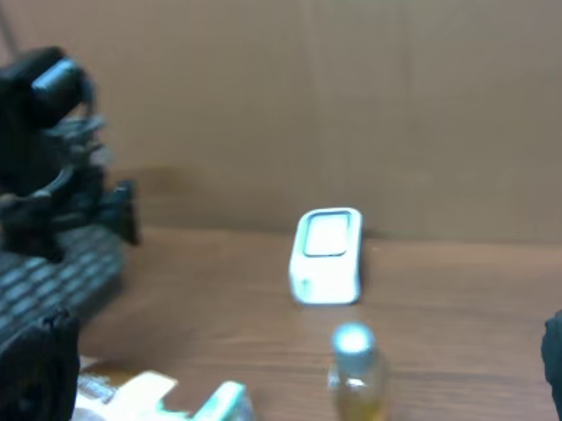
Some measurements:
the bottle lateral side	Right.
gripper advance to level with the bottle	178 mm.
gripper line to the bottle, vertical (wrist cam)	Down 210 mm.
